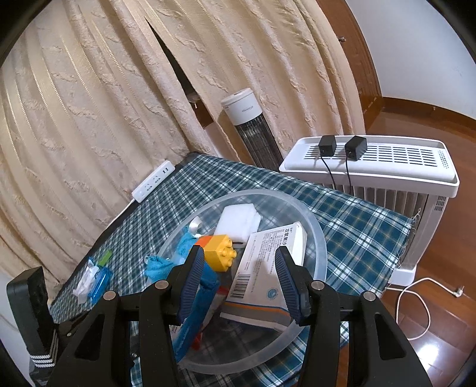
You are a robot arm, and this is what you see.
In the real scene, the plaid cloth at (x=366, y=237) and the white sponge at (x=238, y=221) are separated by 14.6 cm, point to point.
A grasp on the white sponge at (x=238, y=221) requires a jaw opening of about 5.2 cm.
